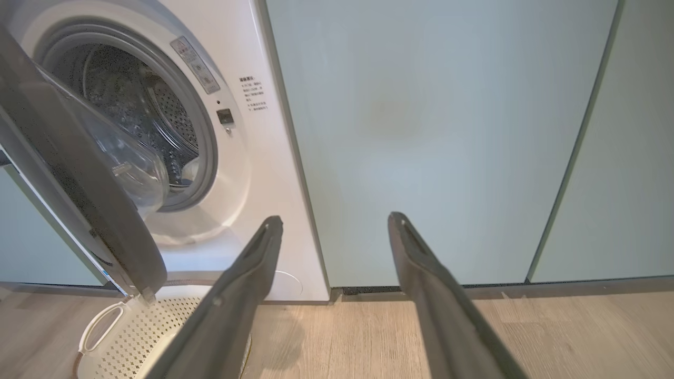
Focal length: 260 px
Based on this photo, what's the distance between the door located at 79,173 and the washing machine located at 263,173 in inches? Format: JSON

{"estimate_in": 9.7}

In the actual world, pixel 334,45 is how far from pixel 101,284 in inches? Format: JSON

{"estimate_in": 34.9}

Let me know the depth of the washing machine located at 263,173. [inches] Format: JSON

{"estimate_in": 17.3}

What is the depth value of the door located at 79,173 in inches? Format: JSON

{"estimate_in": 8.5}

